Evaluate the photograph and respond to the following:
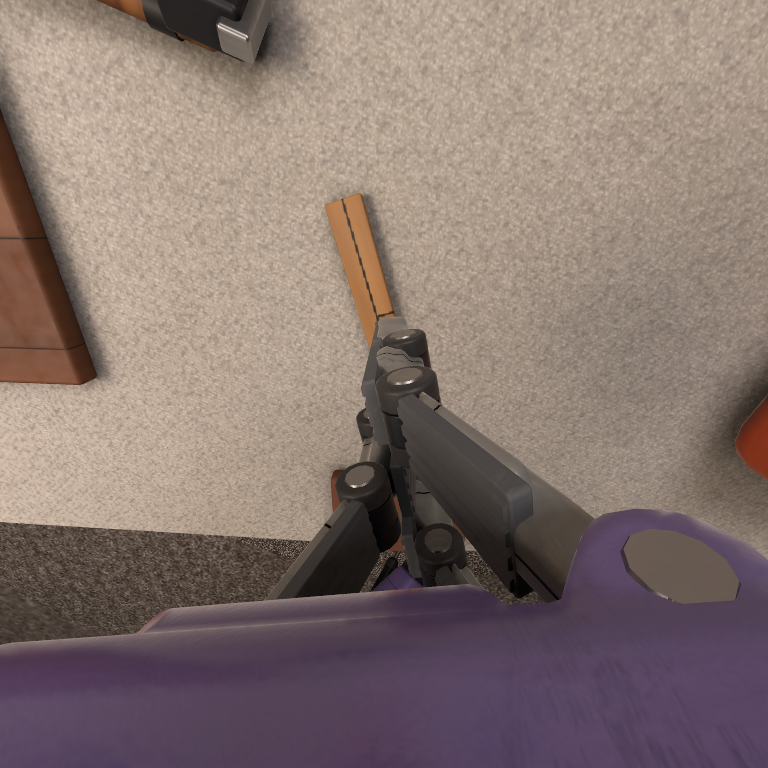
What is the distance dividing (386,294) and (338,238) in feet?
0.202

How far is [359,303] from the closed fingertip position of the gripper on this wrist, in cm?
18.7

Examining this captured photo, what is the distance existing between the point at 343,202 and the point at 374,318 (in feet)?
0.321

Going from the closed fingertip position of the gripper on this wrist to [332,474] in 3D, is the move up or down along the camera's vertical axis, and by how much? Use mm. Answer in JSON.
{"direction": "down", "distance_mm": 93}

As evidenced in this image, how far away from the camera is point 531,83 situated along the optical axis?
0.248 m

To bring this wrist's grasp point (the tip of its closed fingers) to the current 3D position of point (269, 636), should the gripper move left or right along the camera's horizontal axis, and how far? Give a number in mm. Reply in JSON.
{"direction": "left", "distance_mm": 18}

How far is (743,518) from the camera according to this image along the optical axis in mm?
395

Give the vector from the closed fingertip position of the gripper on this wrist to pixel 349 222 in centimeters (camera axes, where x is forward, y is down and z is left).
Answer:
(13.7, -14.6, 3.6)

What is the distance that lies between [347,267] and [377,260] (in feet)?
0.088

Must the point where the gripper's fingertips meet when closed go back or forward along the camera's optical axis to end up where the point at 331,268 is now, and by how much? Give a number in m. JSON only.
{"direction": "forward", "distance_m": 0.164}

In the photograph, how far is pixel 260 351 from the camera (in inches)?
13.70

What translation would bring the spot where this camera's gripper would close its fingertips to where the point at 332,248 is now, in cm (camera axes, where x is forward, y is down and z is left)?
(15.7, -13.2, 5.3)

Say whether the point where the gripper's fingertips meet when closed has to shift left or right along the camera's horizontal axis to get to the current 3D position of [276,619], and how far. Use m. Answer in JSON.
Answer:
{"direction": "left", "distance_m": 0.020}

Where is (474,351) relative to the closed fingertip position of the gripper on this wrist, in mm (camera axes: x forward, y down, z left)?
(187, -43, -81)

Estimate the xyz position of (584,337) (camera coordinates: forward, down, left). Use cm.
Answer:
(32.1, -4.4, -18.8)

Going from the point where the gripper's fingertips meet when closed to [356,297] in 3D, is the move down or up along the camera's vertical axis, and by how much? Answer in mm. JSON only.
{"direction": "up", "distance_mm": 90}

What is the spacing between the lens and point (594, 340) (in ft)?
1.056

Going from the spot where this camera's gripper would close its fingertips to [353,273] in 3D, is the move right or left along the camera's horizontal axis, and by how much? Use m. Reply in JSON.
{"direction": "left", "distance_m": 0.035}

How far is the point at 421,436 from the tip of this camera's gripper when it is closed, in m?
0.082

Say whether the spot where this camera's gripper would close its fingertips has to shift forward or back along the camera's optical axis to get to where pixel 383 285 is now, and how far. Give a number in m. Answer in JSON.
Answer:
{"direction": "forward", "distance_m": 0.156}
